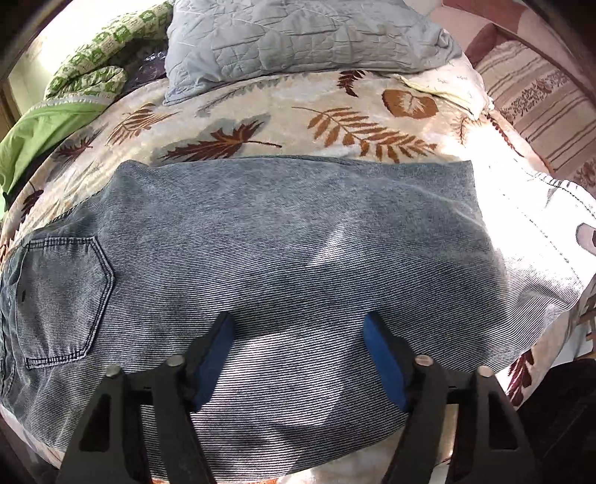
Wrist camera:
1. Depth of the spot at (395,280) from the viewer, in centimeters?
11.6 cm
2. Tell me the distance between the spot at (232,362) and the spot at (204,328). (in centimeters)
2.3 cm
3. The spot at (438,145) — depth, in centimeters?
22.4 cm
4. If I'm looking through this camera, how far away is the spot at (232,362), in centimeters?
10.1 cm
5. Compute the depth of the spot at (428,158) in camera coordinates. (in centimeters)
19.5 cm
